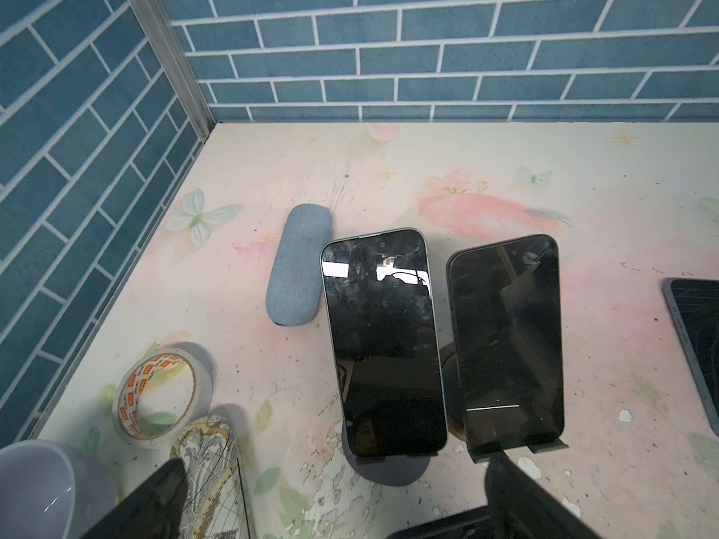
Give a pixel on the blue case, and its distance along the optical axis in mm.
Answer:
(299, 266), 345 mm

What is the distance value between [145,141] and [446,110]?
0.50m

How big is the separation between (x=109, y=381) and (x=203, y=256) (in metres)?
0.18

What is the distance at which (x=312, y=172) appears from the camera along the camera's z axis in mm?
480

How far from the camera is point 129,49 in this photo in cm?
45.0

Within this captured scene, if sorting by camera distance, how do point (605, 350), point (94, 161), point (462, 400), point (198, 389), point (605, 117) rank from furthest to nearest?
point (605, 117)
point (94, 161)
point (605, 350)
point (198, 389)
point (462, 400)

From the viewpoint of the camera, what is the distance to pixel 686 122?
515mm

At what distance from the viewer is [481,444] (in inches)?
9.08

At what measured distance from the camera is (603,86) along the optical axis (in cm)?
49.4

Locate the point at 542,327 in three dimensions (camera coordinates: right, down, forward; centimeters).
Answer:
(12.4, 3.9, 21.8)

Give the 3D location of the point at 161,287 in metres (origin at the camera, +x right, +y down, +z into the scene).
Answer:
(-0.265, 0.022, 0.379)

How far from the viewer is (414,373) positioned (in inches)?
8.07

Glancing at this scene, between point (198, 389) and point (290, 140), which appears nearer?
point (198, 389)

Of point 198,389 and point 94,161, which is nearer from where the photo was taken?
point 198,389

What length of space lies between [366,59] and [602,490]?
1.864 feet

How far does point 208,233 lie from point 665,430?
0.54 meters

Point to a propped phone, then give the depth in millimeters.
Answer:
(384, 340), 204 millimeters

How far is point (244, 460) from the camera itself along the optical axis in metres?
0.27

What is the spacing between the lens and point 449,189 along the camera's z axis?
0.44 m
